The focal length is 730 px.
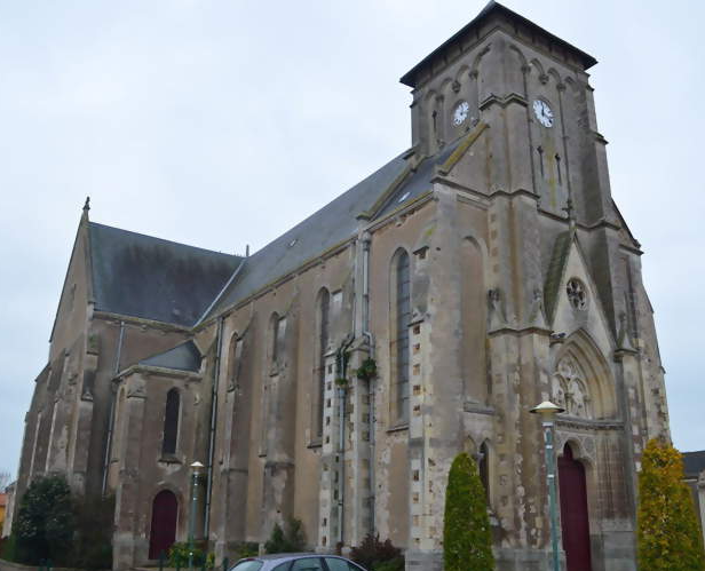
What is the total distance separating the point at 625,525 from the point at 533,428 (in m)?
4.70

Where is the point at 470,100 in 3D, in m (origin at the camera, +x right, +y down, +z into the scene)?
(4.16, -6.52, 25.68)

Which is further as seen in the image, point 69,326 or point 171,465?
point 69,326

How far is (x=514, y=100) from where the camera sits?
2380cm

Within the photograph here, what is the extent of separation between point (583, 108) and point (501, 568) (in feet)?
53.9

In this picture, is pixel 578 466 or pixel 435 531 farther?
pixel 578 466

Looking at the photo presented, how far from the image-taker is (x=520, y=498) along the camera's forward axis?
19.2 meters

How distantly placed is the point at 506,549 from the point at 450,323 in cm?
607

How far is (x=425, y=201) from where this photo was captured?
21.9 m

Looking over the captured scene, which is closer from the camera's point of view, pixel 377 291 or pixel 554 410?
pixel 554 410

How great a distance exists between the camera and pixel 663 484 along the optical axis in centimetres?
1545

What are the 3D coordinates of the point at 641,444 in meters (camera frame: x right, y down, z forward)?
(8.76, 4.83, 22.10)

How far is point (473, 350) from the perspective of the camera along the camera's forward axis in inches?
815

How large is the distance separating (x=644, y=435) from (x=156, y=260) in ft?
82.9

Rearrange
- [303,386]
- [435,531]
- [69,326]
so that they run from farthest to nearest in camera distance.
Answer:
[69,326]
[303,386]
[435,531]

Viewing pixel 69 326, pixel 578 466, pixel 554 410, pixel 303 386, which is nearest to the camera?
pixel 554 410

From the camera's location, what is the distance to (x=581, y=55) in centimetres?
2718

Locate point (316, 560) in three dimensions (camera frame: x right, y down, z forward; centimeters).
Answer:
(-63, 478, 1262)

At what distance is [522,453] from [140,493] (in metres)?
16.4

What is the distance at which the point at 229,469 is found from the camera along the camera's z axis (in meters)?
27.2

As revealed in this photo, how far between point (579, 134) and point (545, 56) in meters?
3.04

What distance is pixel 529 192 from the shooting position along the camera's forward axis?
22.5 metres

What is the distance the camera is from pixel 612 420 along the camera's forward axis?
73.1 feet
